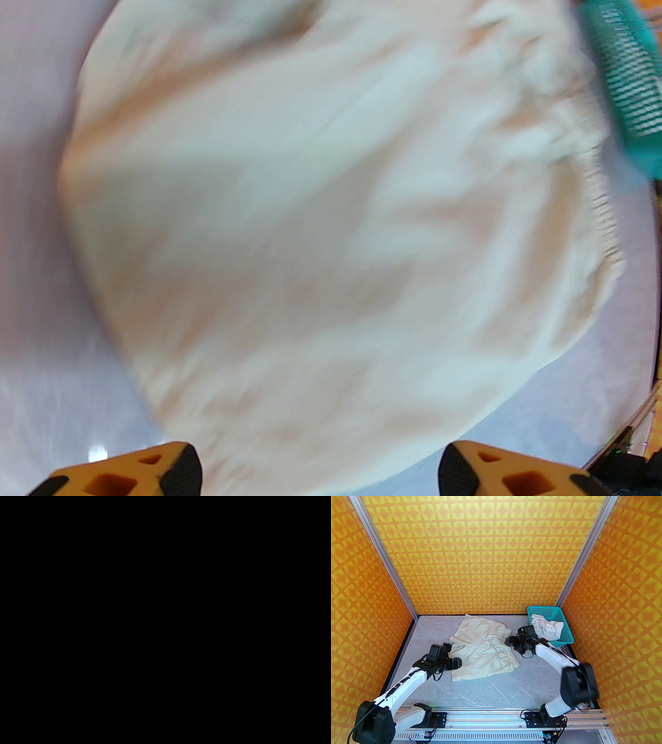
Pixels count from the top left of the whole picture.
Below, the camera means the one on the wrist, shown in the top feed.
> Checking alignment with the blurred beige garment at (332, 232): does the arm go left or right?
right
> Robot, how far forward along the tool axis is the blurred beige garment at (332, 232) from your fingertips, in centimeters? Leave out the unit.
11.5
